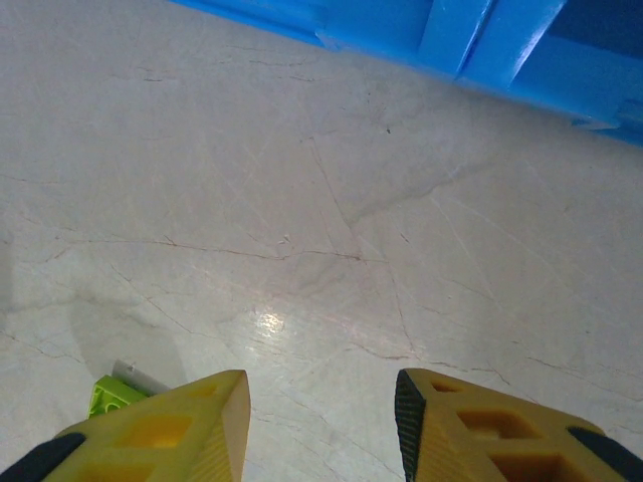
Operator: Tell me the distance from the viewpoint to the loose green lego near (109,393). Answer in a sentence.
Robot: The loose green lego near (109,393) sits about 0.230 m away.
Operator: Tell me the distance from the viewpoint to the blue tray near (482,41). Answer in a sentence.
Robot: The blue tray near (482,41) sits about 0.095 m away.
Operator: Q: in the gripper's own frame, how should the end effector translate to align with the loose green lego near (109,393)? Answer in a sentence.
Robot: The offset is 0.124 m to the left and 0.108 m down.
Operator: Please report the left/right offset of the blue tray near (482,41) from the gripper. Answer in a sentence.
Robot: I'd say 0.039 m to the right.
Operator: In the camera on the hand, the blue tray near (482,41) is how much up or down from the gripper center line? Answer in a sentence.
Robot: I'd say 0.074 m up.
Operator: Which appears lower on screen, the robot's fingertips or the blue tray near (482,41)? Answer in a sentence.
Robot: The robot's fingertips are lower in the image.
